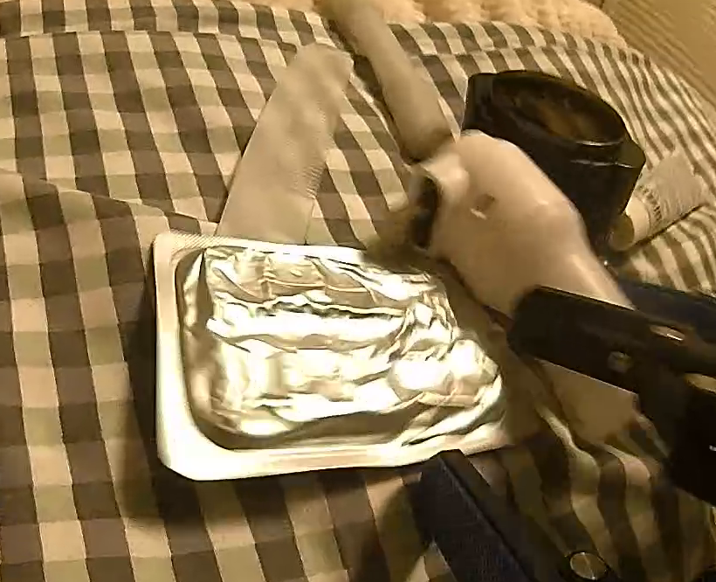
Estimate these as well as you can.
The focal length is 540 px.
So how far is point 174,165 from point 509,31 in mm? Approximately 210 mm.
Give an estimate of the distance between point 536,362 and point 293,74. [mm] Just about 139 mm.
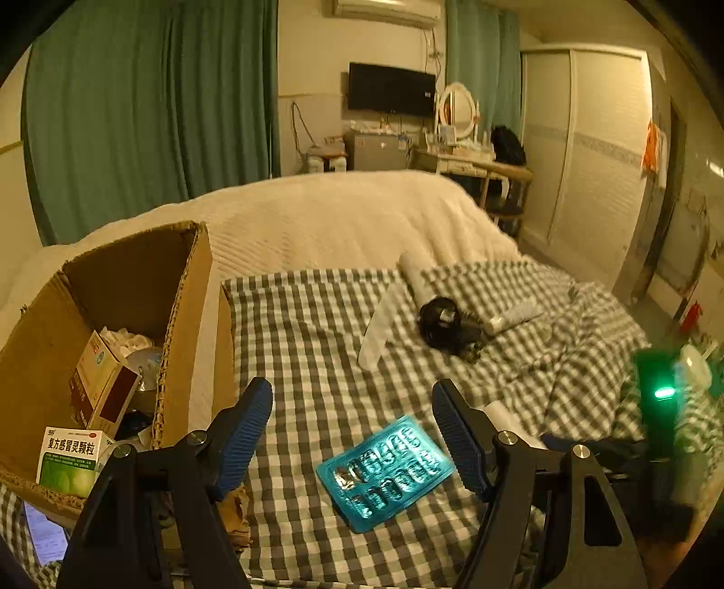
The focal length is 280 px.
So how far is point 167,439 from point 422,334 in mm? Approximately 297 mm.
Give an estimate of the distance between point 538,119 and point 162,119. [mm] Just about 3198 mm.
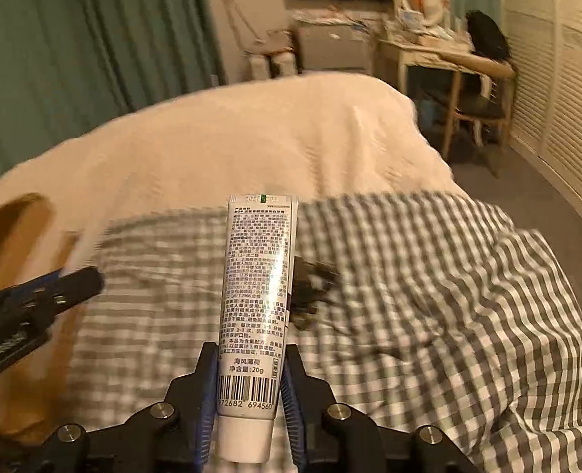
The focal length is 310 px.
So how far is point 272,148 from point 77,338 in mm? Approximately 391 mm.
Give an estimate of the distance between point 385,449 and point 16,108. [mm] Just about 1758 mm.
